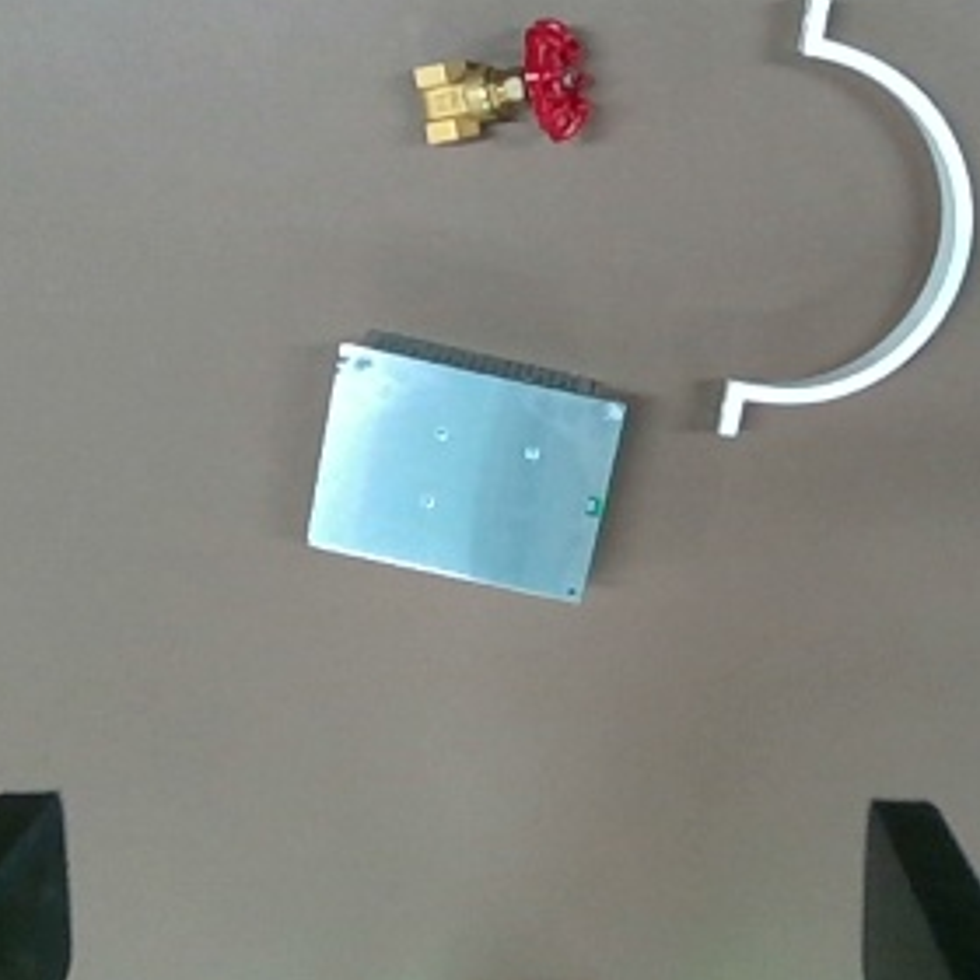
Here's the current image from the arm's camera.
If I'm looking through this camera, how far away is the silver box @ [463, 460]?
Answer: 61.3 cm
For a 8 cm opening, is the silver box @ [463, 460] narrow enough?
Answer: no
